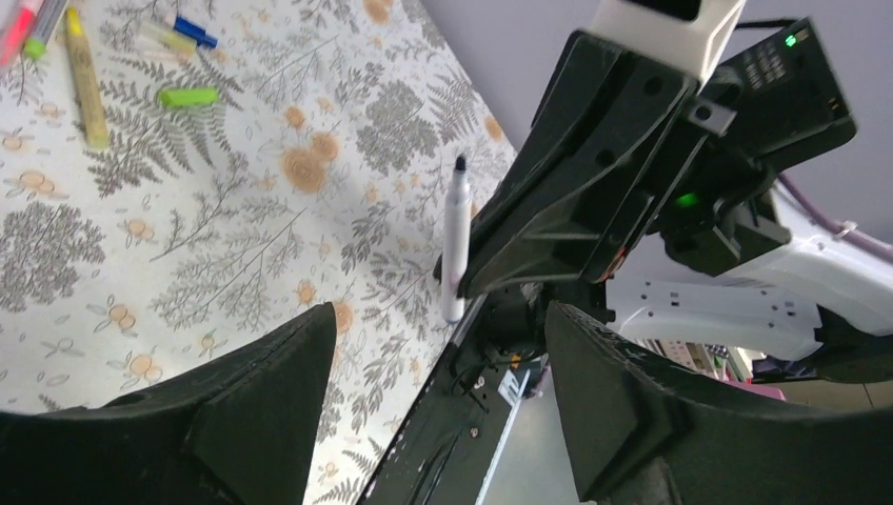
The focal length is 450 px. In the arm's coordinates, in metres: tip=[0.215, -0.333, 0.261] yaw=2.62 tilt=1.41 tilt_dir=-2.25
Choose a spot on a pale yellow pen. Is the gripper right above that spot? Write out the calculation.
Pale yellow pen: at (79, 47)
Spot straight below the gripper: (186, 399)
Offset right in the image ≈ -0.130 m
Offset up in the image ≈ 0.217 m
Image right, in the arm's axes = (cos(yaw), sin(yaw)) = (cos(2.62), sin(2.62)) = (-0.867, 0.498)
Image up, in the arm's axes = (-sin(yaw), cos(yaw)) = (-0.498, -0.867)
Move = offset right × image right + offset up × image up = -0.130 × (-0.867, 0.498) + 0.217 × (-0.498, -0.867) = (0.005, -0.253) m
Target = tip + move = (0.215, -0.333) + (0.005, -0.253) = (0.220, -0.586) m
Length of the move = √(0.005² + (-0.253)²) = 0.253 m
Lined up (within 0.02 m)? 0.253 ≥ 0.02, so no
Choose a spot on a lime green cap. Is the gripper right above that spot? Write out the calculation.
Lime green cap: at (35, 47)
Spot straight below the gripper: (186, 399)
Offset right in the image ≈ -0.146 m
Offset up in the image ≈ 0.201 m
Image right, in the arm's axes = (cos(yaw), sin(yaw)) = (cos(2.62), sin(2.62)) = (-0.867, 0.498)
Image up, in the arm's axes = (-sin(yaw), cos(yaw)) = (-0.498, -0.867)
Move = offset right × image right + offset up × image up = -0.146 × (-0.867, 0.498) + 0.201 × (-0.498, -0.867) = (0.026, -0.247) m
Target = tip + move = (0.215, -0.333) + (0.026, -0.247) = (0.241, -0.580) m
Length of the move = √(0.026² + (-0.247)²) = 0.248 m
Lined up (within 0.02 m)? 0.248 ≥ 0.02, so no
